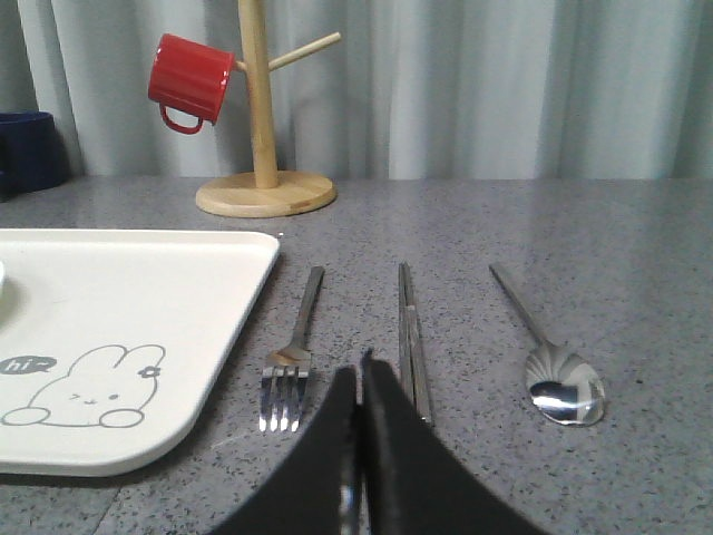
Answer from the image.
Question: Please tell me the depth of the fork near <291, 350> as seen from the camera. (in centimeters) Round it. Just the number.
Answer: 29

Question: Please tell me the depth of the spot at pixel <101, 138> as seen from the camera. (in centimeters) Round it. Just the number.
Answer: 69

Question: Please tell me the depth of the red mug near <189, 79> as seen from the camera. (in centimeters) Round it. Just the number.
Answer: 50

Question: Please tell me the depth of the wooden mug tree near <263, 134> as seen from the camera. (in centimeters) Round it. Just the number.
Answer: 57

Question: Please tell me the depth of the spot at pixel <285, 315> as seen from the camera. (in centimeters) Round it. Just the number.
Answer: 35

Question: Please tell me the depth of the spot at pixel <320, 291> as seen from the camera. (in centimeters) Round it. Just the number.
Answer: 39

